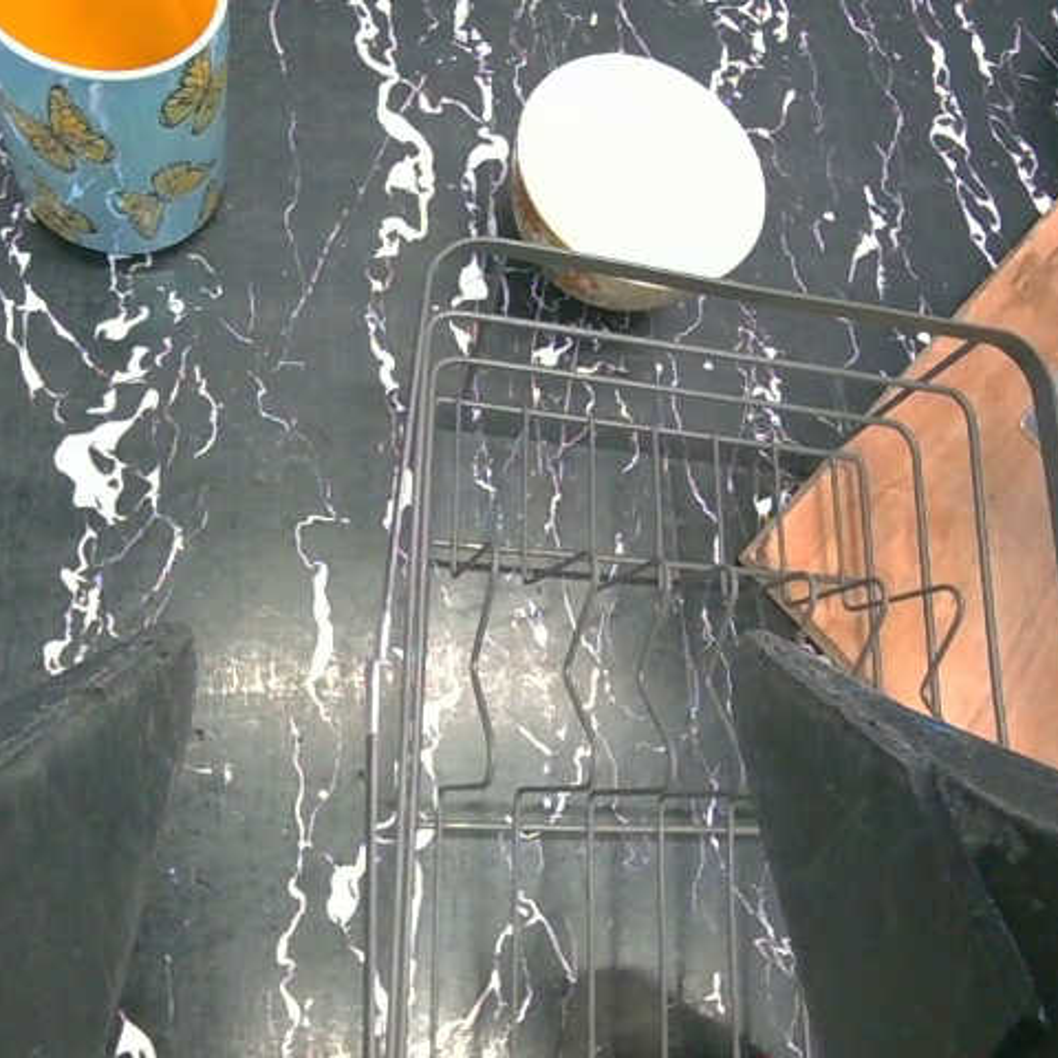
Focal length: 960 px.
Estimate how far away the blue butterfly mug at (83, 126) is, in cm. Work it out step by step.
True size ~ 7.8 cm
Edges: (1, 126), (225, 126)
Apparent size = 225 - 1 = 224 px
Distance from the camera = focal length * true size / apparent size = 960 * 7.8 / 224 = 33.4 cm
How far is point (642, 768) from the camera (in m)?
0.41
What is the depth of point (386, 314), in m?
0.43
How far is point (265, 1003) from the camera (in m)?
0.35
